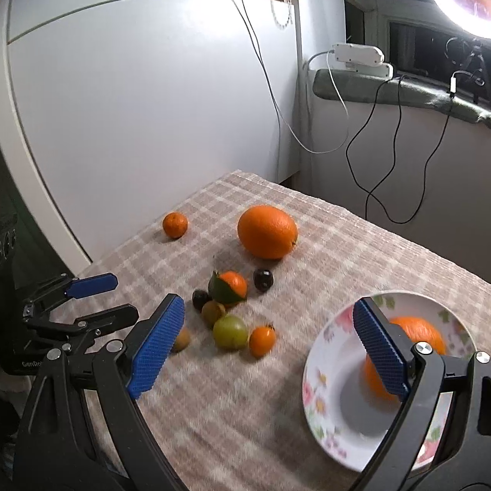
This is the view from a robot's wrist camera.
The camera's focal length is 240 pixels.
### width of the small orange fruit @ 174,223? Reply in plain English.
3.9 centimetres wide.

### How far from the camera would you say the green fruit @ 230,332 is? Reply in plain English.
Approximately 20.7 centimetres.

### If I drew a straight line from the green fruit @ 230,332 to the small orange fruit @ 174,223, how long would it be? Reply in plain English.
About 19.4 centimetres apart.

